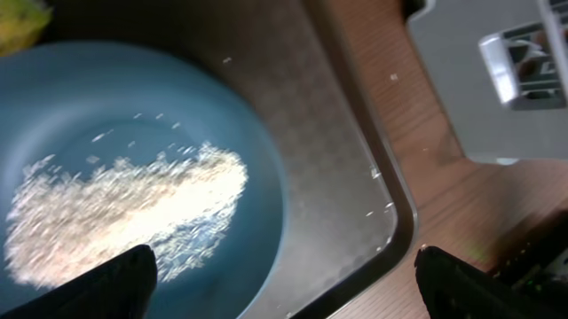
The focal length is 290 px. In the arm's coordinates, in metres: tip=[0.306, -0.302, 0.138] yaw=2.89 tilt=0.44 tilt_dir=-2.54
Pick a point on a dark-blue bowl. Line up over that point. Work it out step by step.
Dark-blue bowl: pixel (77, 87)
Where the gripper would land: (233, 182)
Offset right in the picture ~ -0.094 m
Offset up in the picture ~ 0.066 m
Picture right, in the arm's axes = (cos(yaw), sin(yaw)) = (cos(2.89), sin(2.89)) = (-0.969, 0.249)
Picture up, in the arm's axes = (-sin(yaw), cos(yaw)) = (-0.249, -0.969)
Move = offset right * picture right + offset up * picture up = -0.094 * (-0.969, 0.249) + 0.066 * (-0.249, -0.969) = (0.075, -0.087) m
Goal = tip + move = (0.306, -0.302) + (0.075, -0.087) = (0.381, -0.389) m
Distance to move = sqrt(0.075**2 + (-0.087)**2) = 0.115 m
Lined up already (within 0.02 m)? 0.115 >= 0.02, so no
